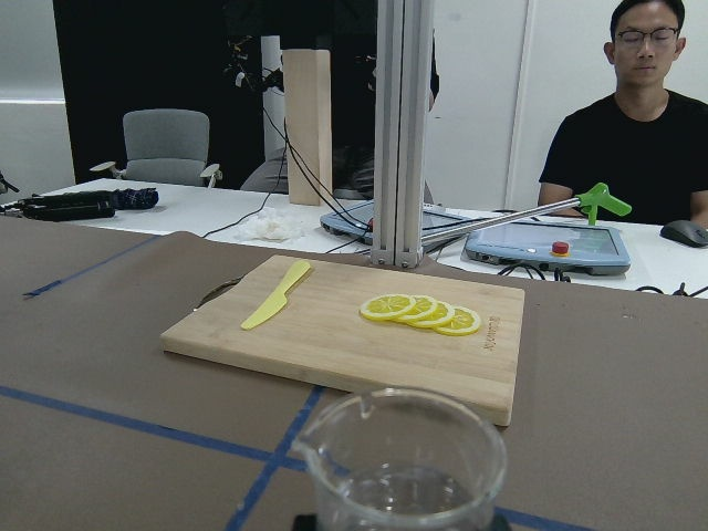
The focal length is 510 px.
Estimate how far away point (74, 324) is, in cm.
55.3
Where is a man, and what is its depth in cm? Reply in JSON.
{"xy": [637, 141], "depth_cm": 148.2}
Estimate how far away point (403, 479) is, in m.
0.153
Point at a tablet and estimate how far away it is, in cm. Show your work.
Pixel: (522, 242)
Edges: (467, 239), (626, 253)
Size in the image = √((626 − 467)² + (253 − 239)²) = 160 px
True size ≈ 29.5 cm
Distance from the camera = focal length × true size ÷ size in the image = 510 × 29.5 ÷ 160 = 94.0 cm
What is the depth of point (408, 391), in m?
0.163
